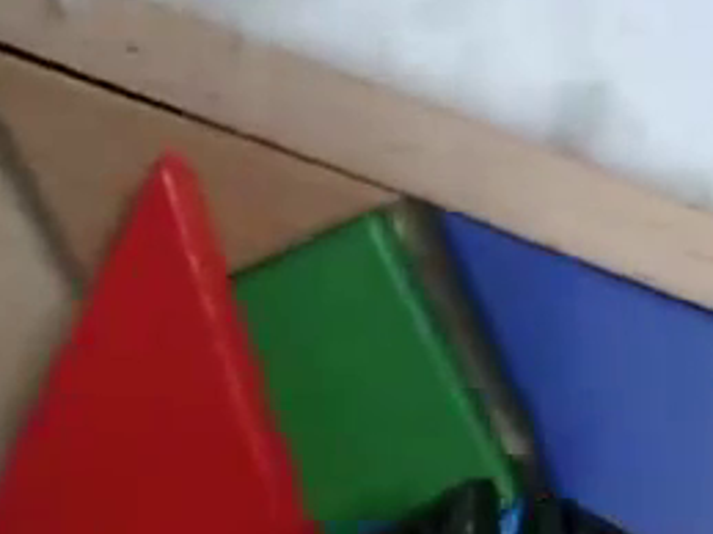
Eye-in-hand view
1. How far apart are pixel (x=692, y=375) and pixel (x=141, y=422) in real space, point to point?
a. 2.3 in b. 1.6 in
a.
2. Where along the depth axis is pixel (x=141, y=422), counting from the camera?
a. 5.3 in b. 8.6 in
a.
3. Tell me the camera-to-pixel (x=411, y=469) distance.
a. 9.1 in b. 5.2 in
b.
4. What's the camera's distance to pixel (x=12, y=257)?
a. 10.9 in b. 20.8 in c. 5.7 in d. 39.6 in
c.
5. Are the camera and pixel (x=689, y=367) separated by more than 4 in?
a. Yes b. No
a.
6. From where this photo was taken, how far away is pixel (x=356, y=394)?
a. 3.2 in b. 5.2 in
b.
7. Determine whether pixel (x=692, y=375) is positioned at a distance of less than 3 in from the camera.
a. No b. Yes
a.
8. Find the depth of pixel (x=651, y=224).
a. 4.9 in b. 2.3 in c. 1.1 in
a.
